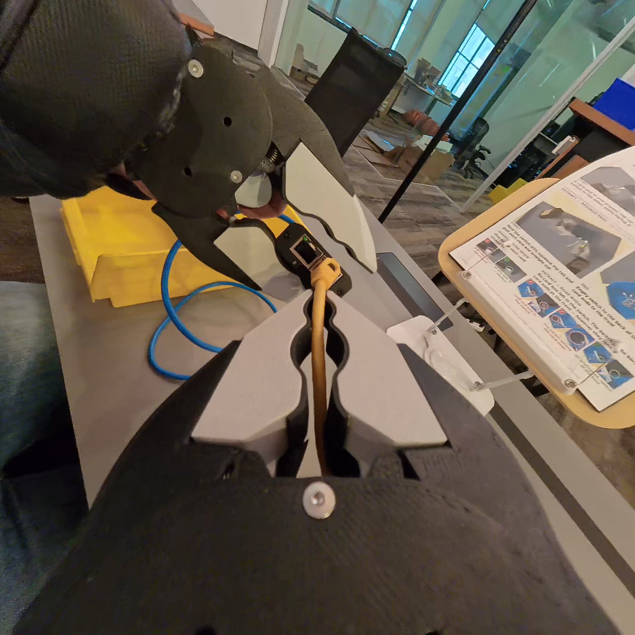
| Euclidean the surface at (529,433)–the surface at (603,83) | 540 cm |
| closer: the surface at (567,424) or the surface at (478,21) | the surface at (567,424) |
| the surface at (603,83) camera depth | 341 cm |
